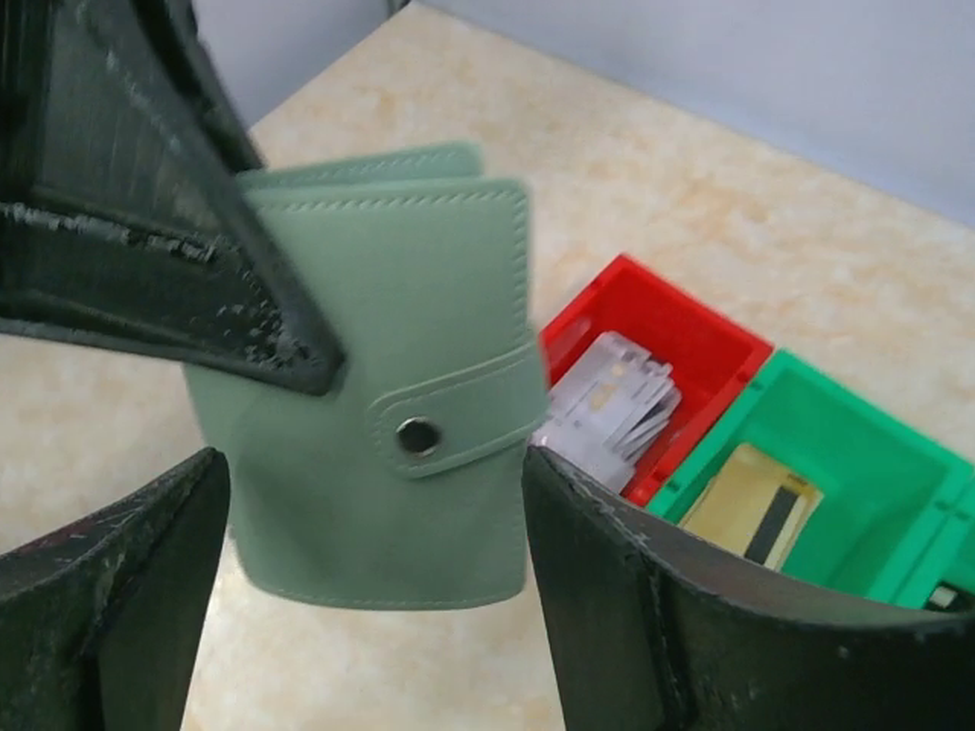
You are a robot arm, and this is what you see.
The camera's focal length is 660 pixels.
side offset the round metal snap at pixel <418, 433> ... right: 9mm
the wallet at pixel <377, 465> distance from fingertips ... 1mm
